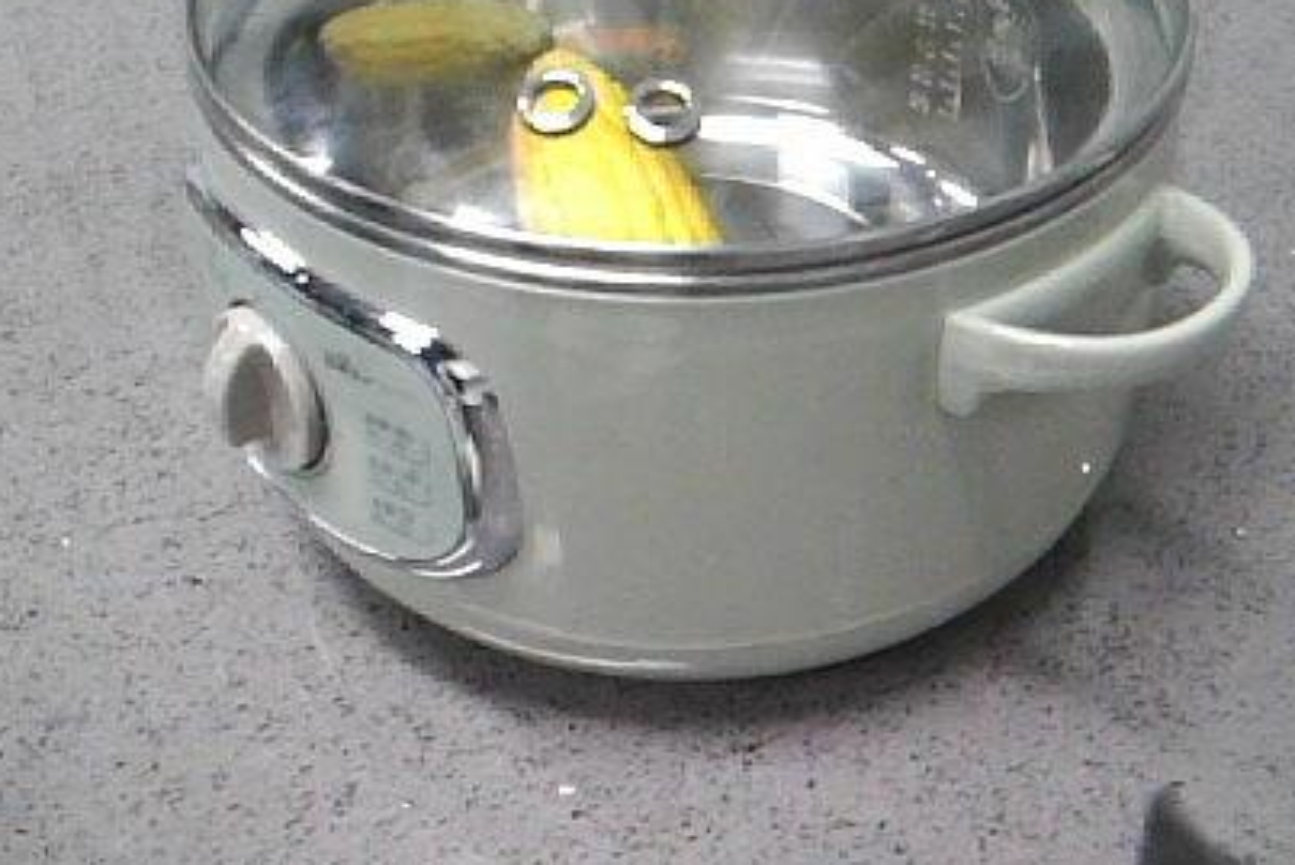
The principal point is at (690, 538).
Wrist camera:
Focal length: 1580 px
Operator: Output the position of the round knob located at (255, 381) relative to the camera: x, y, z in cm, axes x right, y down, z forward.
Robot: (-9.6, -3.5, 35.1)
